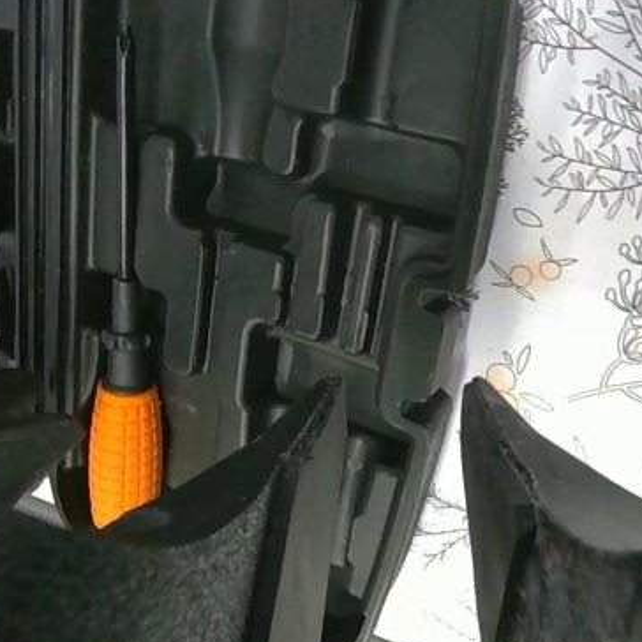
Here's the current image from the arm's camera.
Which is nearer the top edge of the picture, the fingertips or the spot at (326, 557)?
the fingertips

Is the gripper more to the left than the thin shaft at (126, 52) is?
no

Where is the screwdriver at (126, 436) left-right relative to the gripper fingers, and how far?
4.0 in to the left

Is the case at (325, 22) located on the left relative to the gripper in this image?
yes

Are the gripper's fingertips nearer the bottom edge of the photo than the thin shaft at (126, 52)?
yes

